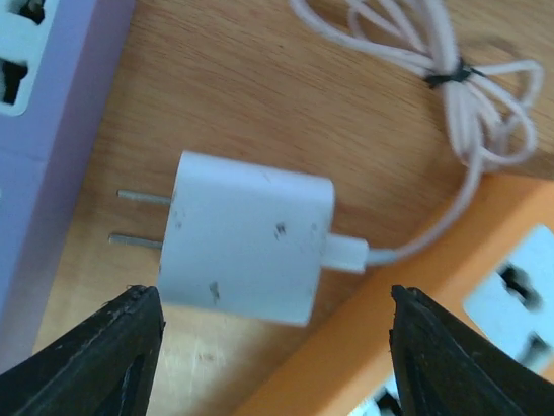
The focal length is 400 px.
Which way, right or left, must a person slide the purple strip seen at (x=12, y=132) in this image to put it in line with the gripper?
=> right
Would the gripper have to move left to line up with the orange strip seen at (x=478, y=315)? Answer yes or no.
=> no
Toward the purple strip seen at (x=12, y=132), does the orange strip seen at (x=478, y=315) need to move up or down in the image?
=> up
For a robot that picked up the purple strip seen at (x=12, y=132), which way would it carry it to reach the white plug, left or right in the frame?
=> right
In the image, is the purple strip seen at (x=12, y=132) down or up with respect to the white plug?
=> up
